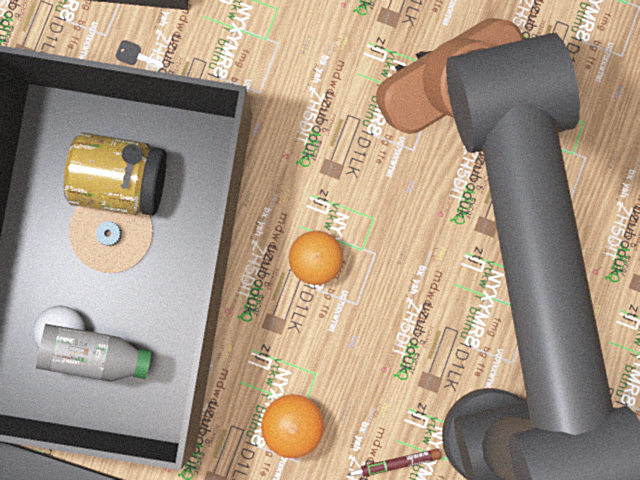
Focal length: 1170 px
Input: Tell me the distance between the coaster at (108, 255) and the key at (133, 54). A rough figure will do. Write numbers in words.
Output: twenty-three centimetres
Input: Any idea how far the bottle at (90, 354) is from the spot at pixel (450, 433)? A rough figure will do. Write numbers in words.
Output: thirty-nine centimetres
Input: How far does the coaster at (108, 255) lie from the point of view of this shot? A rough figure will do. Write numbers in words.
Output: one hundred thirty centimetres
